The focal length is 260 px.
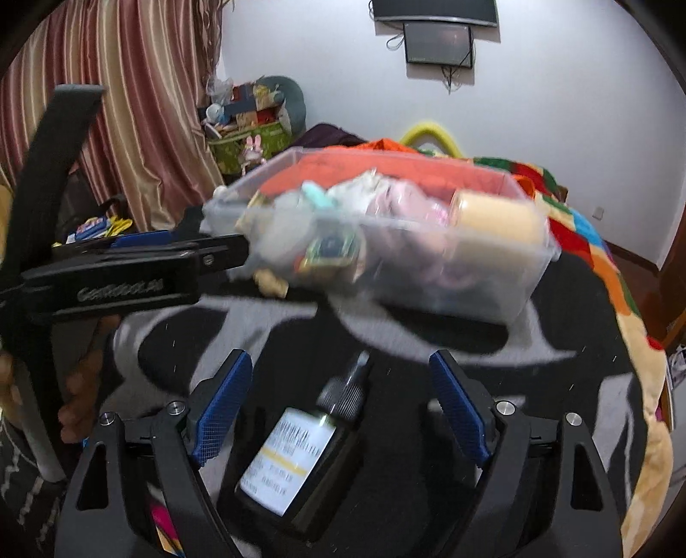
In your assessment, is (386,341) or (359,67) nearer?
(386,341)

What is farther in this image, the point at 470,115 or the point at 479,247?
the point at 470,115

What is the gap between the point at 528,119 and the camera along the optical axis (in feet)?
3.39

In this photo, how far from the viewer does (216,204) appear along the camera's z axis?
7.18 inches

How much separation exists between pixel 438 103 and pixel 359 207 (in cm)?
159.1

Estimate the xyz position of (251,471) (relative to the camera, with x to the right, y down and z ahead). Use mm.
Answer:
(-34, 73, 82)

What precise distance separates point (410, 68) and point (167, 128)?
1585mm

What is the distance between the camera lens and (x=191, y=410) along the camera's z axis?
0.223ft

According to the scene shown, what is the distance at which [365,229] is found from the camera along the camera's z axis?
159 mm

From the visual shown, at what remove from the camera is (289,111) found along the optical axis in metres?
1.50

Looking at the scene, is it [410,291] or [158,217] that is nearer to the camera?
[410,291]

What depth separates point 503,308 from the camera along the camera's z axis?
0.544 ft

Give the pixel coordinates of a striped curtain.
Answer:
(128, 107)

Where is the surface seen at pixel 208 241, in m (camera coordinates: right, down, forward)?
(-0.067, -0.023, 0.125)

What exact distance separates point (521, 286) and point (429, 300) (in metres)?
0.07

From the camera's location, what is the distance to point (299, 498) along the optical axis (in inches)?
2.83

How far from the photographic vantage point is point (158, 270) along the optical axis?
0.09m

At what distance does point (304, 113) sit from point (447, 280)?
6.004 feet

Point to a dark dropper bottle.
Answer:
(299, 455)
